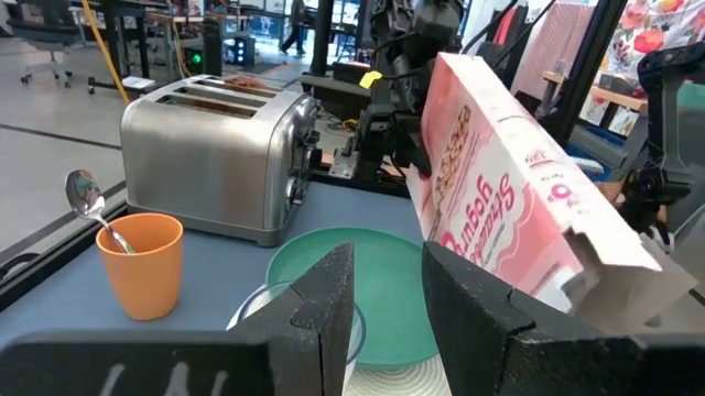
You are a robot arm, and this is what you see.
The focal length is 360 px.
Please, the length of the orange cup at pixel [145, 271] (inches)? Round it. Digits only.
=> 5
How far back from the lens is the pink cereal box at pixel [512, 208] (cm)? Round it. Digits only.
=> 25
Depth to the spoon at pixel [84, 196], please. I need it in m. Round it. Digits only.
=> 0.35
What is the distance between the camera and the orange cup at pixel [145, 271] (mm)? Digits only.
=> 362
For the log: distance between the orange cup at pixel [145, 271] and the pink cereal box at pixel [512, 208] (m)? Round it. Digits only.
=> 0.35
